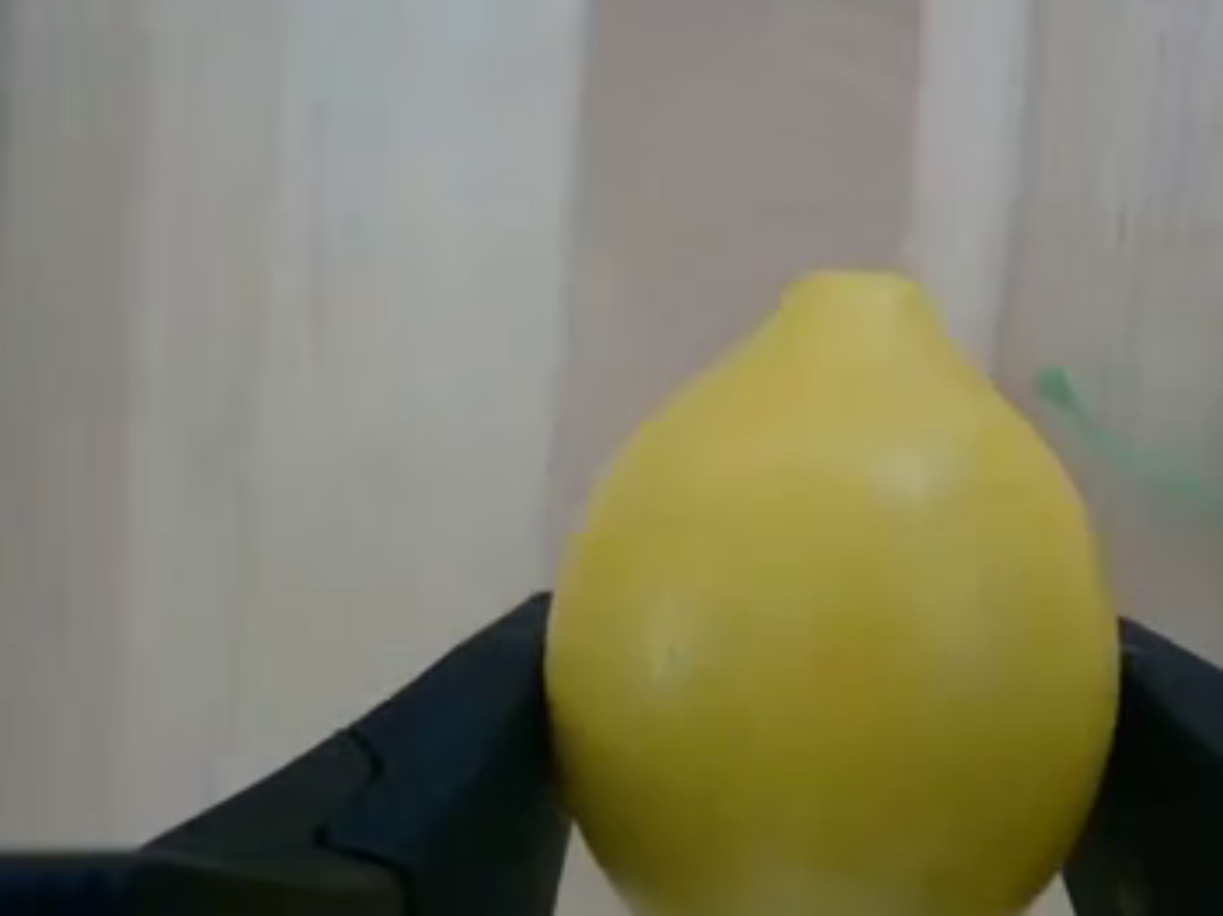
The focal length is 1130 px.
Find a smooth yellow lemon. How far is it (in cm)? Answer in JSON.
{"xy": [834, 694], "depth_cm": 7.1}
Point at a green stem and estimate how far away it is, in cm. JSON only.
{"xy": [1179, 482], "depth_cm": 14.3}
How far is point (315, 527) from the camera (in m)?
0.165
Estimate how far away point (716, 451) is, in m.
0.080
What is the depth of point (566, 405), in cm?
15.9
